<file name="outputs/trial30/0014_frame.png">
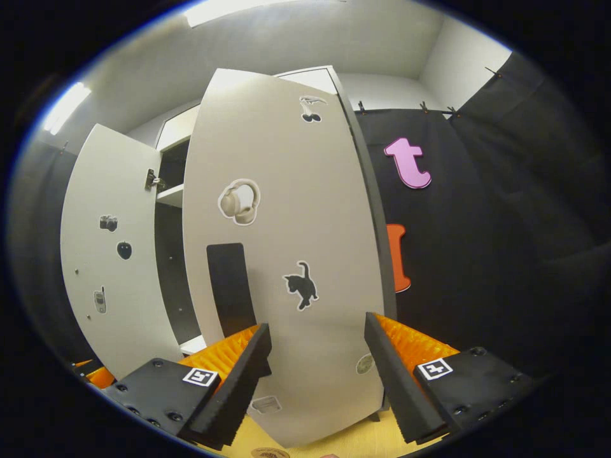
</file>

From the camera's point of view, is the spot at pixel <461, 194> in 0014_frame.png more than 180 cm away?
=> no
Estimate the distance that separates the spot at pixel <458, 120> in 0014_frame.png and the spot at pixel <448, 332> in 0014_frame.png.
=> Just about 130.8 cm.
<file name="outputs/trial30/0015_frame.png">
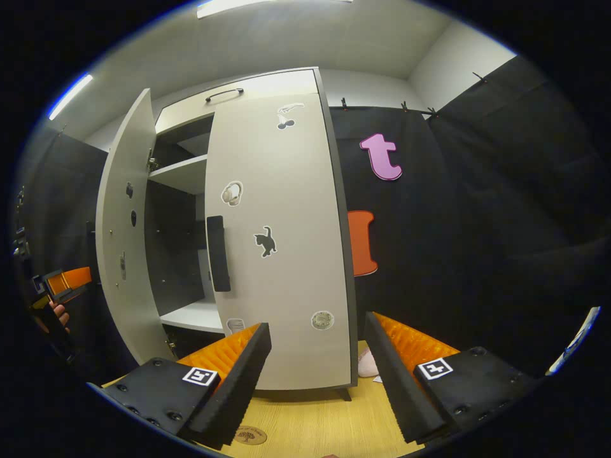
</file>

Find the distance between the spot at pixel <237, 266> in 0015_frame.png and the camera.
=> I'd estimate 35.4 cm.
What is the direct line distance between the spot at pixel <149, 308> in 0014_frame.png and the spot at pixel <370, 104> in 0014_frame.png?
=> Looks like 153.3 cm.
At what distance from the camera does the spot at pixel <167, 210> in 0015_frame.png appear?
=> It's roughly 55.6 cm from the lens.
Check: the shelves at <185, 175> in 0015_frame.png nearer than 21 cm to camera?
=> no
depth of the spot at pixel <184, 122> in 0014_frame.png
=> About 43.1 cm.
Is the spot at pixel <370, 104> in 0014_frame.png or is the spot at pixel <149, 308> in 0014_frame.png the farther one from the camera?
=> The spot at pixel <370, 104> in 0014_frame.png, it's more distant.
